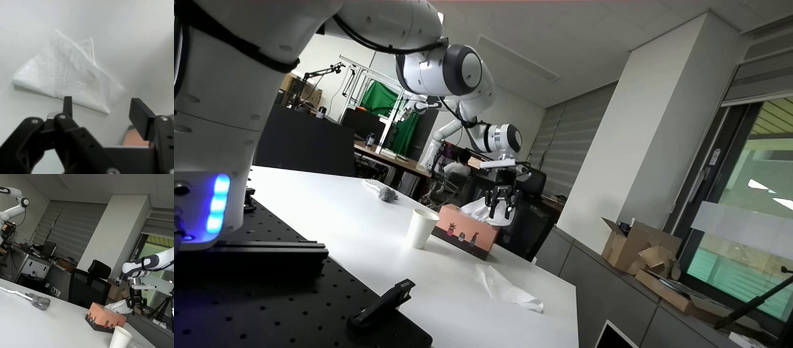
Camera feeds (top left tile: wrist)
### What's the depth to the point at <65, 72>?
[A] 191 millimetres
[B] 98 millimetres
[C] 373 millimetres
[C]

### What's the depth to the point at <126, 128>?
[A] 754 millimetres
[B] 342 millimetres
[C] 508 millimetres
[B]

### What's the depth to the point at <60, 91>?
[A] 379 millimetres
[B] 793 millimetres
[A]

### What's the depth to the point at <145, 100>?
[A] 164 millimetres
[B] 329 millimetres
[B]

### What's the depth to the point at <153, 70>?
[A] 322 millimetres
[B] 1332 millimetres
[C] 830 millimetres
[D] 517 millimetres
[A]

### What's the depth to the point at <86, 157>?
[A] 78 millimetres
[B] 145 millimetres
[A]

